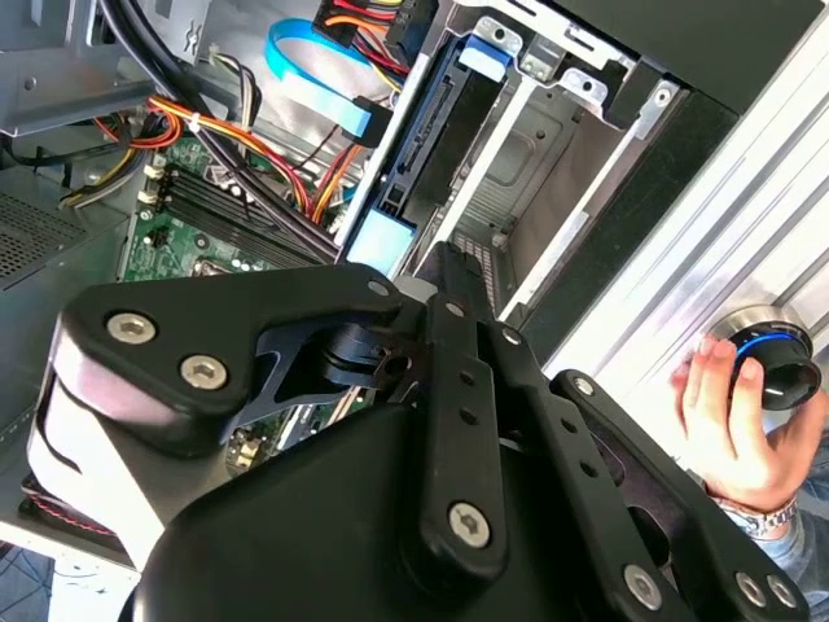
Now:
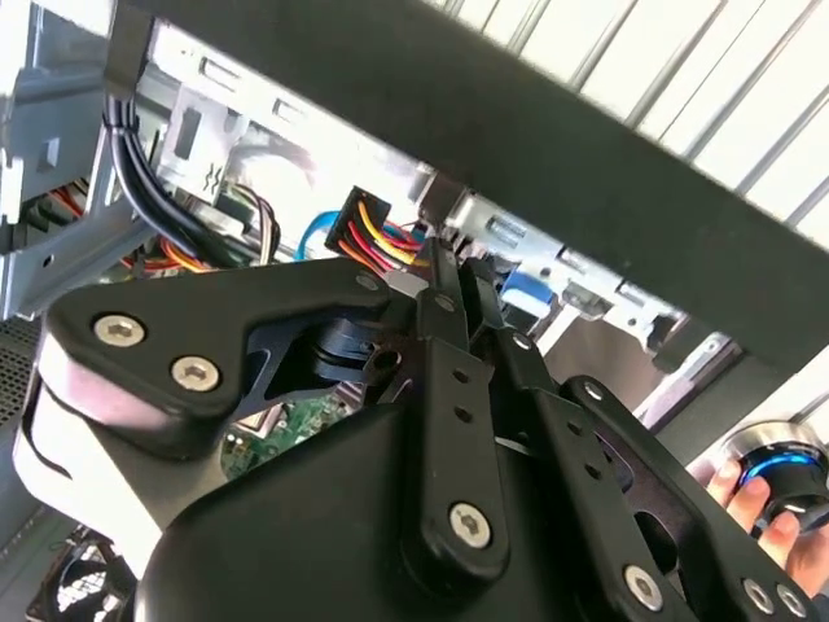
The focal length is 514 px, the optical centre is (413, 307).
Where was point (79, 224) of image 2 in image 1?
[60, 53]
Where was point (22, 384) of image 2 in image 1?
[14, 257]
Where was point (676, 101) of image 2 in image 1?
out of view
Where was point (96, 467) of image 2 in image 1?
on the gripper
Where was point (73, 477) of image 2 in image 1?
on the gripper
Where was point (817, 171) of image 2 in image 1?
hidden
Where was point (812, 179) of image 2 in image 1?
hidden
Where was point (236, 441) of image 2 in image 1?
hidden
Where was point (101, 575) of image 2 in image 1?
hidden
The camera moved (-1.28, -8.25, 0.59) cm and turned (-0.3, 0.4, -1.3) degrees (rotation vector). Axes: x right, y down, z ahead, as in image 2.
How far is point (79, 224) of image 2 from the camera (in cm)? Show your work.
In image 1: (60, 53)
Lens distortion: small
With the camera's turn undone = (60, 53) rotated by (0.3, -0.4, 1.3) degrees = (60, 40)
Disparity in y = 40 - 224 = -184 px
Pixels from centre = 40 - 307 = -267 px
Depth = (focal length · move down - pixels from centre · move ahead) / disparity = (514 · (-8.25) - (-267) · 0.59) / (-184) = (-4240.5 - (-157.53)) / (-184) = -4082.97 / (-184) = 22.2 cm
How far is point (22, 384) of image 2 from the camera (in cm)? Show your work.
In image 1: (14, 257)
Lens distortion: small
With the camera's turn undone = (14, 257) rotated by (0.3, -0.4, 1.3) degrees = (9, 245)
Disparity in y = 245 - 384 = -139 px
Pixels from centre = 245 - 307 = -62 px
Depth = (focal length · move down - pixels from centre · move ahead) / disparity = (514 · (-8.25) - (-62) · 0.59) / (-139) = (-4240.5 - (-36.58)) / (-139) = -4203.92 / (-139) = 30.2 cm
